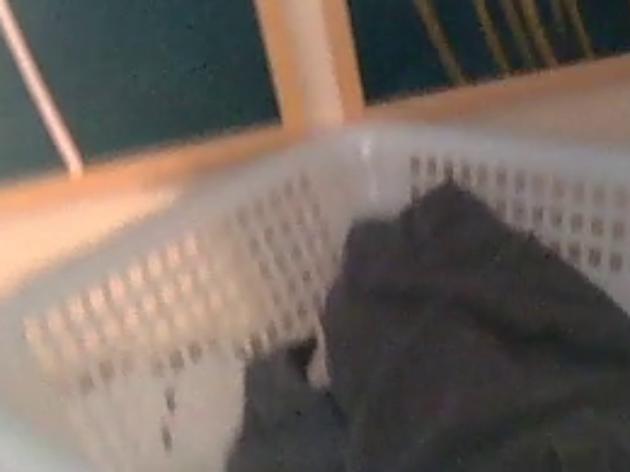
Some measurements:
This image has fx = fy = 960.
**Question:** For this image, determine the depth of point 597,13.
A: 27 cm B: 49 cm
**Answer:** B

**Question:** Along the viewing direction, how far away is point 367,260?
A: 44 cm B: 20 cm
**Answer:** A

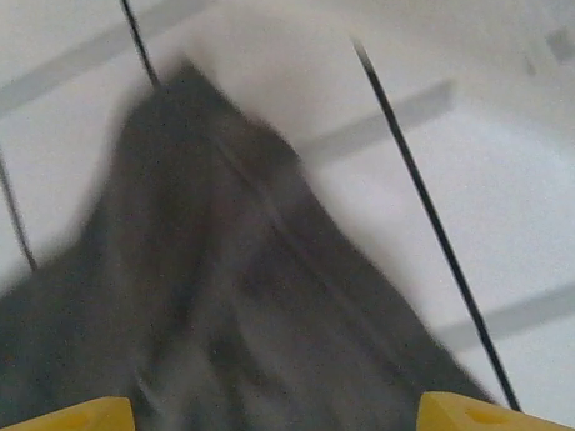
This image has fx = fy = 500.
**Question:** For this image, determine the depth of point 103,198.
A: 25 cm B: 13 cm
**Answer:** A

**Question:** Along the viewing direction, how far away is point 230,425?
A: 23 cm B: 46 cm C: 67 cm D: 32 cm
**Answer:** A

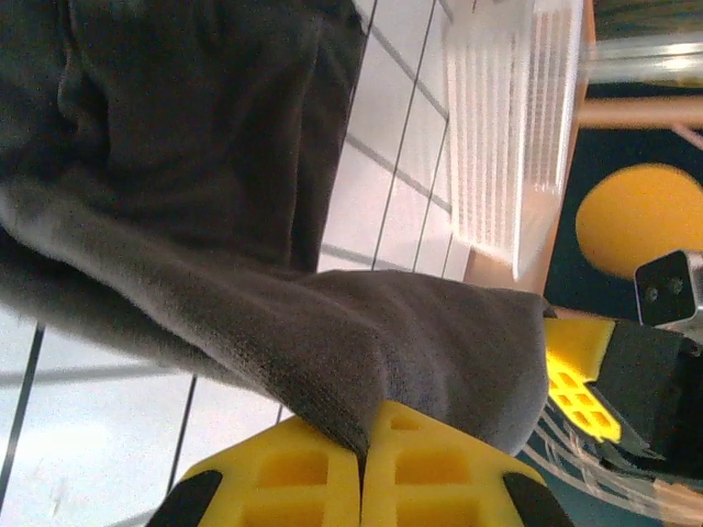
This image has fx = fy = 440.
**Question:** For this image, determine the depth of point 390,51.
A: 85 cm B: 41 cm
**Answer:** B

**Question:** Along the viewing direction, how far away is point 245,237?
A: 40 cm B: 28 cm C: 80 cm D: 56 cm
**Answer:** B

